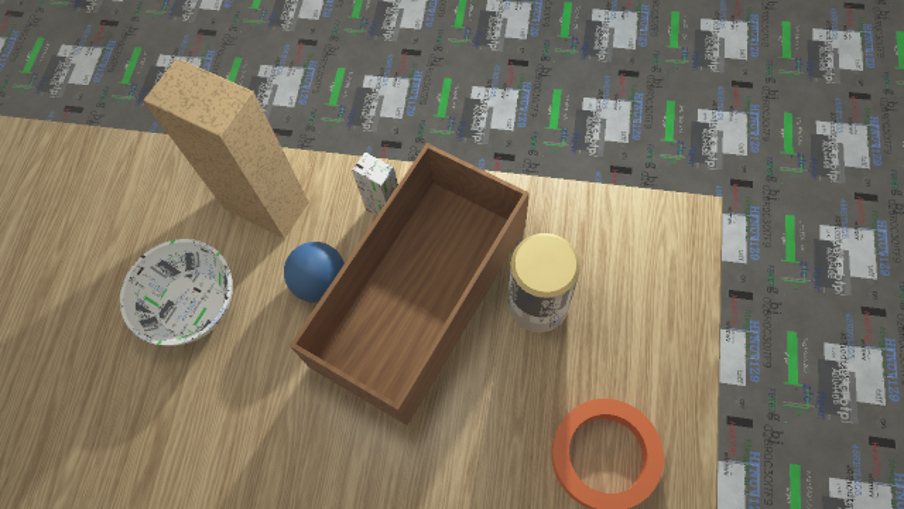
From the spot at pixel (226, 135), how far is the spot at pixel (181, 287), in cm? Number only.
25.2
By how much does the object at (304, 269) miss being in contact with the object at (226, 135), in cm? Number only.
3.9
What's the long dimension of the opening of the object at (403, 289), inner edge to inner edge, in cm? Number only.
25.2
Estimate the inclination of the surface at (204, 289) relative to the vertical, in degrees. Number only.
90
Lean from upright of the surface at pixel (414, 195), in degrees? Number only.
1
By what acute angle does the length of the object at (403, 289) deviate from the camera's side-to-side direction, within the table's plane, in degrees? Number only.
60
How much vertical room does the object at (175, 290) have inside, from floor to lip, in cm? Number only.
4.4
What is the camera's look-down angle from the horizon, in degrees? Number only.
67
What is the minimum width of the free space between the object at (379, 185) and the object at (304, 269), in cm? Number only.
6.8
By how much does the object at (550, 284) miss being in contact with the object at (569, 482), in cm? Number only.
8.6
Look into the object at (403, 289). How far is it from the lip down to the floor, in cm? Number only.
8.0
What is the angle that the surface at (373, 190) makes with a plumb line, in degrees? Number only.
1
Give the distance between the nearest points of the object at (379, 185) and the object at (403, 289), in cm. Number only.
1.0
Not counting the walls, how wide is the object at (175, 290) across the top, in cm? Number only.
11.3
